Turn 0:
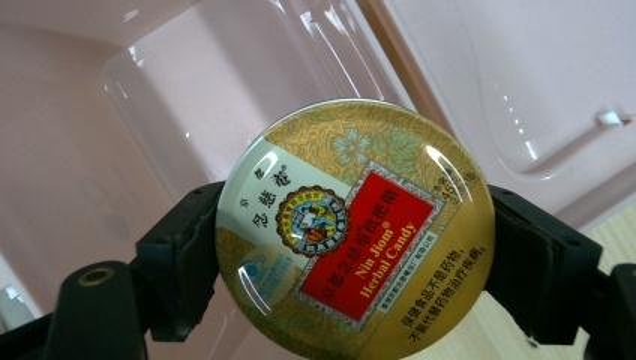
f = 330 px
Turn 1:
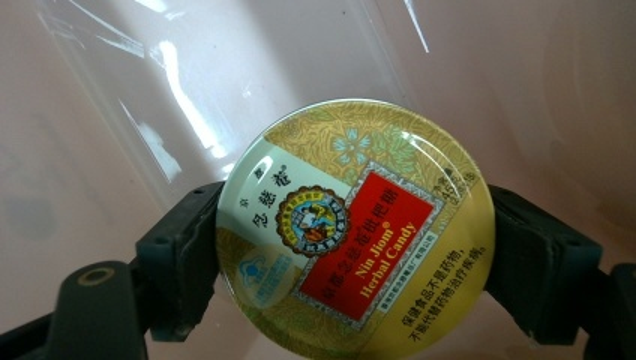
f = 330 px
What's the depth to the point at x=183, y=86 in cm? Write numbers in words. Seventeen centimetres.
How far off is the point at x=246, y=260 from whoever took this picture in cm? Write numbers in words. Seven centimetres.
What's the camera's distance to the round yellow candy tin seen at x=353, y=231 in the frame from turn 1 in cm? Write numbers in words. Seven centimetres.
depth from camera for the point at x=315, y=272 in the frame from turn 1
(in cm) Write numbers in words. Seven centimetres.
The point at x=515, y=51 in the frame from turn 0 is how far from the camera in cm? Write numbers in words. Fourteen centimetres.
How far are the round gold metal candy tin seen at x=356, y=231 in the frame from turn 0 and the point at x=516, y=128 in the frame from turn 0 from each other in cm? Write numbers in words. Eleven centimetres.
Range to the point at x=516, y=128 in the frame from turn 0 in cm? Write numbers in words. Fourteen centimetres.
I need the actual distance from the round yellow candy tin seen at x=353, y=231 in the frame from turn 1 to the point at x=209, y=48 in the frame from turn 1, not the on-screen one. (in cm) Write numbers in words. Thirteen centimetres.
